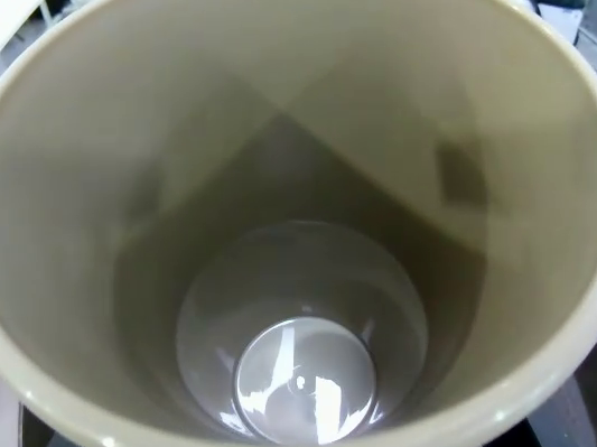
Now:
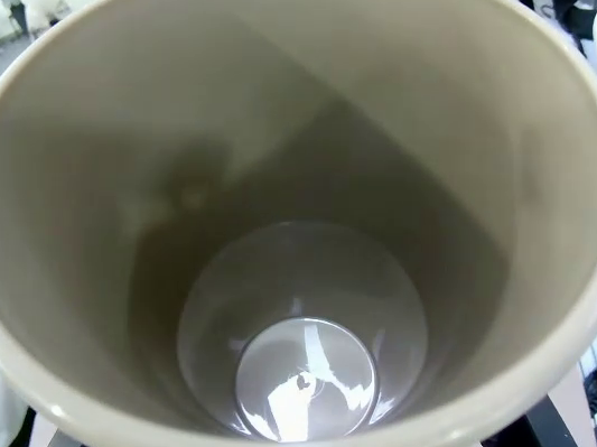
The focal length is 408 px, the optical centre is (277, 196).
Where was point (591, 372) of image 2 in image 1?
out of view
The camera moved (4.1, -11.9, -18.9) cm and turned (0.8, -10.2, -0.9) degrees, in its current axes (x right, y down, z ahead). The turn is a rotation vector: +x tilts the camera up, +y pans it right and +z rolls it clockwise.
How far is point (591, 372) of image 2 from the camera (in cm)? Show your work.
In image 1: out of view, so can't triangulate
Depth by eye ≈ 41.1 cm
